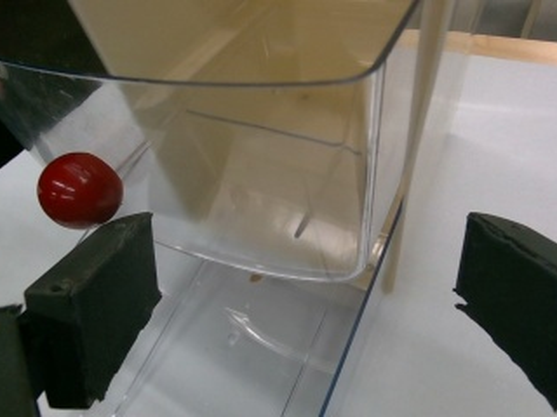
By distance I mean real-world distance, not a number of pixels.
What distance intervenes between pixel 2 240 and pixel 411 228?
0.289 meters

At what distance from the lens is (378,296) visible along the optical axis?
208 mm

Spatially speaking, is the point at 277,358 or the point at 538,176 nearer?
the point at 277,358

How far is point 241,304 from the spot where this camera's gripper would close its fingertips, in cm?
11.9

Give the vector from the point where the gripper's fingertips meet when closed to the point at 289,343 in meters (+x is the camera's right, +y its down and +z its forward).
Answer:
(-0.002, 0.064, 0.086)

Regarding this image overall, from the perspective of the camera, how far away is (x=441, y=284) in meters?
0.206

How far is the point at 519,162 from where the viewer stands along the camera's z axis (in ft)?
0.818

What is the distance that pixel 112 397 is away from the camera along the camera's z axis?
0.196 meters

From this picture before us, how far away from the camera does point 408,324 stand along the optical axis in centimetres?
19.6

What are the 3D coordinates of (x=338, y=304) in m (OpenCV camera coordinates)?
(0.033, 0.053, 0.208)

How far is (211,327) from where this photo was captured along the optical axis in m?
0.211

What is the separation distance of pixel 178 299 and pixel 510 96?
0.286 m

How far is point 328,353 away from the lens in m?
0.192

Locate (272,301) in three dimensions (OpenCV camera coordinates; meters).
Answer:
(-0.003, 0.053, 0.215)

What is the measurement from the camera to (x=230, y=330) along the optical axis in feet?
0.683

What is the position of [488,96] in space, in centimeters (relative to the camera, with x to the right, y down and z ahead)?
(16.5, -8.8, 29.6)

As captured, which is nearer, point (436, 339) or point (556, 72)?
point (436, 339)

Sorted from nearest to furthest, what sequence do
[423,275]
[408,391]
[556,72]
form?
[408,391]
[423,275]
[556,72]

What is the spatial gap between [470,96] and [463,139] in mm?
53

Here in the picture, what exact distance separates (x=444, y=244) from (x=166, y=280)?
170 mm

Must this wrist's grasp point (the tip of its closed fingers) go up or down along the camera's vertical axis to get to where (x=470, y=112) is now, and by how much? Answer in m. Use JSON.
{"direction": "up", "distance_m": 0.080}

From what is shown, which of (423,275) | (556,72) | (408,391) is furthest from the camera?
(556,72)

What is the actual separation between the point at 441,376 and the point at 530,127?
193 millimetres

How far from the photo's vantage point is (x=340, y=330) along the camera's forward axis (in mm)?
199

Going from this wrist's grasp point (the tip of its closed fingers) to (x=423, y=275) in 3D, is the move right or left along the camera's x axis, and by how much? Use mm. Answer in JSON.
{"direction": "right", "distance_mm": 73}

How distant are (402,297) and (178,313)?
0.418 feet

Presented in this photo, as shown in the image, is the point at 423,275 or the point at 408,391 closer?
the point at 408,391
